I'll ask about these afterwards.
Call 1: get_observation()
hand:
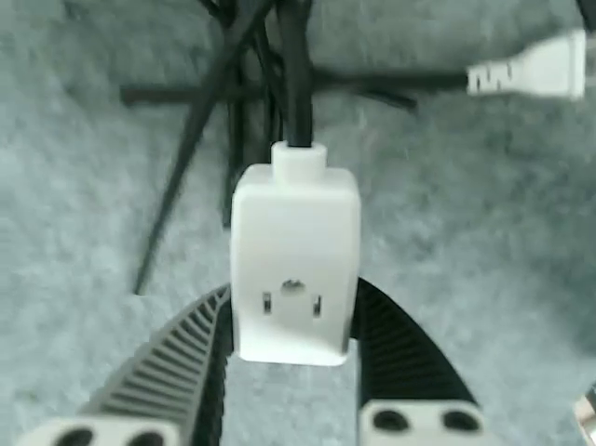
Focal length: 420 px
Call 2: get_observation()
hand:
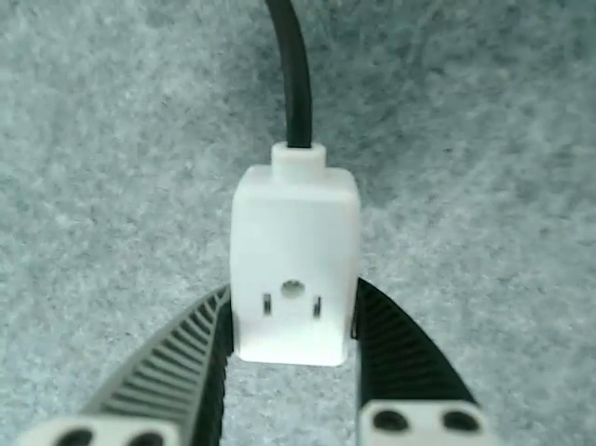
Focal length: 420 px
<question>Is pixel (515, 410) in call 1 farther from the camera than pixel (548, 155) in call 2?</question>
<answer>yes</answer>
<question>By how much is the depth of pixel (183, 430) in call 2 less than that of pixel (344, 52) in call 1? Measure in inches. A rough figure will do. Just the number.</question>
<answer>3</answer>
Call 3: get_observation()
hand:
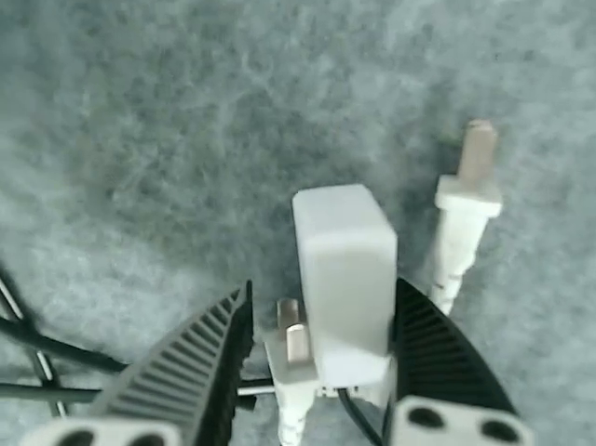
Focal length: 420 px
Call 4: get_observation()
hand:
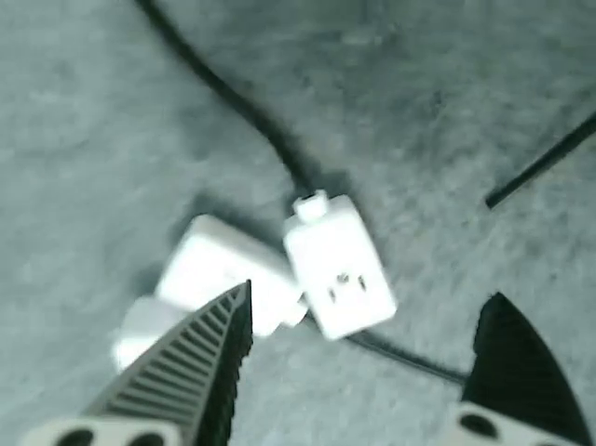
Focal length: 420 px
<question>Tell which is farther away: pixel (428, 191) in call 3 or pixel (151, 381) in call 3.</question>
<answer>pixel (428, 191) in call 3</answer>
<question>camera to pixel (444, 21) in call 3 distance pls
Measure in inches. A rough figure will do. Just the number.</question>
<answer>4</answer>
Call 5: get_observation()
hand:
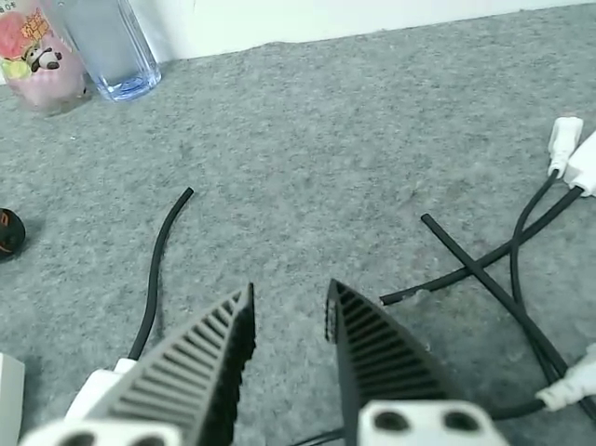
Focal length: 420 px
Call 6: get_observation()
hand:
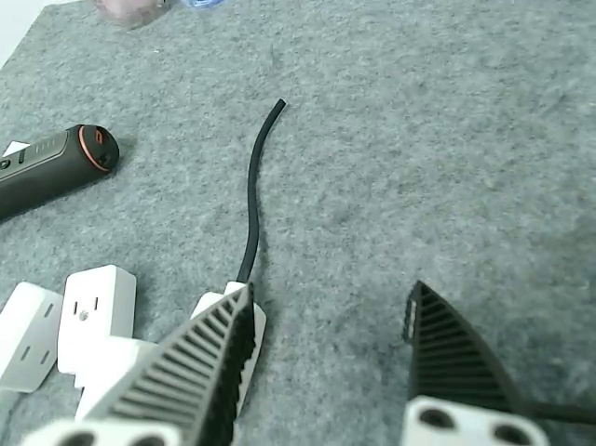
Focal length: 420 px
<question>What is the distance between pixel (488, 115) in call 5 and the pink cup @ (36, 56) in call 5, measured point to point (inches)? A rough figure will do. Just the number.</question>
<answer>15</answer>
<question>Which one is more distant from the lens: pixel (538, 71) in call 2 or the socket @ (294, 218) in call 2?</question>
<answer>pixel (538, 71) in call 2</answer>
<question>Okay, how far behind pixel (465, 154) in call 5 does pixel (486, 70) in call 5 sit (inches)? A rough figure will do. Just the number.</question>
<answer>2</answer>
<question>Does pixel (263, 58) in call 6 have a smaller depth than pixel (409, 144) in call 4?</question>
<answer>no</answer>
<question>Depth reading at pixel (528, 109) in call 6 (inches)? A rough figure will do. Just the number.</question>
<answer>8</answer>
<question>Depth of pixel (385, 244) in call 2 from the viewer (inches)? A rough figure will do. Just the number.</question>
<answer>6</answer>
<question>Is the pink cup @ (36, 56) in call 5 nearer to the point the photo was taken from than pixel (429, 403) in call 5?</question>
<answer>no</answer>
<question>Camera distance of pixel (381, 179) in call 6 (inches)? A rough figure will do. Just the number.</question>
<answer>9</answer>
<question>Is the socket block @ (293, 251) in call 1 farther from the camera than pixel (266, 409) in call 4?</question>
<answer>no</answer>
